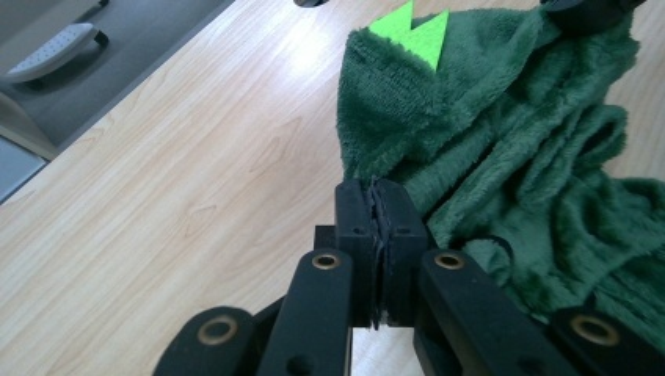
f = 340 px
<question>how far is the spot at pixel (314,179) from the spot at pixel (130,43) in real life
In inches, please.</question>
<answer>roughly 61.2 inches</answer>
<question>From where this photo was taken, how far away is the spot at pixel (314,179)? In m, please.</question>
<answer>roughly 0.254 meters</answer>
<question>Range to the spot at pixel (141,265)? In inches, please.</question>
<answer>roughly 10.0 inches</answer>
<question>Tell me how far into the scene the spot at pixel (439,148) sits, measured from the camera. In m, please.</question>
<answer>roughly 0.119 meters</answer>
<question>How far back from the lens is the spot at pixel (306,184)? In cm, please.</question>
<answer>roughly 25.3 centimeters</answer>
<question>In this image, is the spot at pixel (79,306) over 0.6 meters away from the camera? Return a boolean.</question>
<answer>false</answer>
